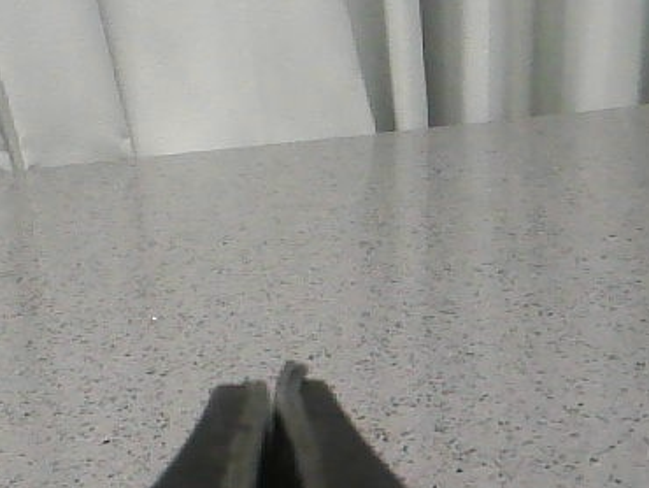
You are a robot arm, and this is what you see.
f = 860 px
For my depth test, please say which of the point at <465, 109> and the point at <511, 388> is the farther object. The point at <465, 109>
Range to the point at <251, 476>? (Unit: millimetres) 92mm
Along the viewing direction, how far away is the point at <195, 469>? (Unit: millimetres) 91mm
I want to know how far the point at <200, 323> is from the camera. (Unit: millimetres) 384mm
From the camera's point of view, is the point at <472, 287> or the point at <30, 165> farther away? The point at <30, 165>
